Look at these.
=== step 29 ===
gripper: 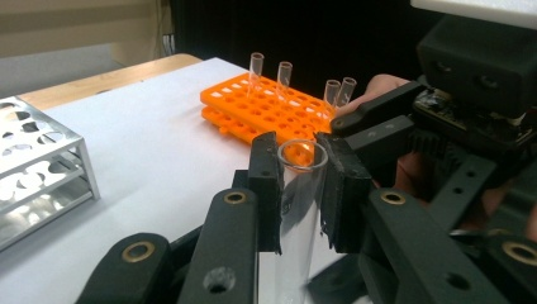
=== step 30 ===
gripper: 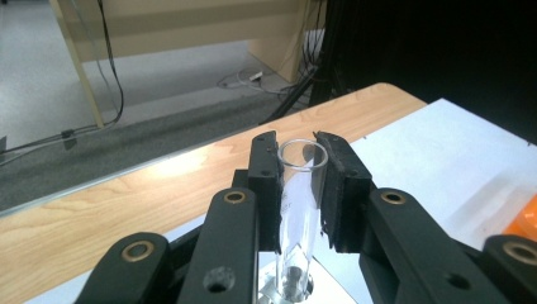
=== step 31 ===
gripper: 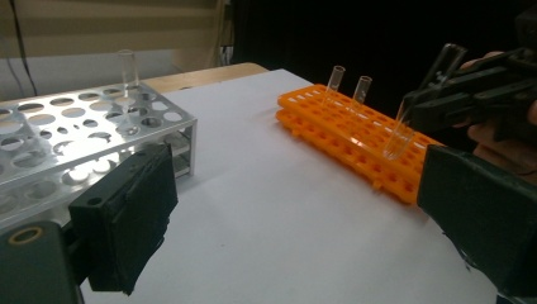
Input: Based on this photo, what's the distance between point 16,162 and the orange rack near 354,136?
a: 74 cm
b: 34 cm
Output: b
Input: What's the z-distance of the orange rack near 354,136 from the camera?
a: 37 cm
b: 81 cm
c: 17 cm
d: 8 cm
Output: a
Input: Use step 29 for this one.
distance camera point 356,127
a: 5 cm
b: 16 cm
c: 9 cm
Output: b
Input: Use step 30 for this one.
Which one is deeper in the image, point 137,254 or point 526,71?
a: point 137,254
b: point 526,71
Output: b
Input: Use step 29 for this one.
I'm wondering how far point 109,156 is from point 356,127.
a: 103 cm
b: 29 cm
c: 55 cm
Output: b
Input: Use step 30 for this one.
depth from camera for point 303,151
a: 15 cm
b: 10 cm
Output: b
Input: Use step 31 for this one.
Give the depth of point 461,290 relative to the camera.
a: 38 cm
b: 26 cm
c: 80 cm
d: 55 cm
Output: b
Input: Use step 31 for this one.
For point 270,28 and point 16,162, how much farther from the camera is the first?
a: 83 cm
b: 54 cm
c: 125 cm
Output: c
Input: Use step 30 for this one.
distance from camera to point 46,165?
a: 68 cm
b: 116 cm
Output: b
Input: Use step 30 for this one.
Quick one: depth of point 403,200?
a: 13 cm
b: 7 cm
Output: b
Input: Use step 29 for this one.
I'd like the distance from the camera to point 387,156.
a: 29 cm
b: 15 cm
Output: b
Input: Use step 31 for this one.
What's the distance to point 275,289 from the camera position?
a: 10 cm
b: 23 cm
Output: b
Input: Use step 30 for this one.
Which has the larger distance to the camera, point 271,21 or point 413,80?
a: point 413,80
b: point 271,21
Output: b
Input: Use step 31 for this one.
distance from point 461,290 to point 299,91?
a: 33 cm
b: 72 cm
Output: a
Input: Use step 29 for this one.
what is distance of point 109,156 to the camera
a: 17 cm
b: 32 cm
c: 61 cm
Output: b
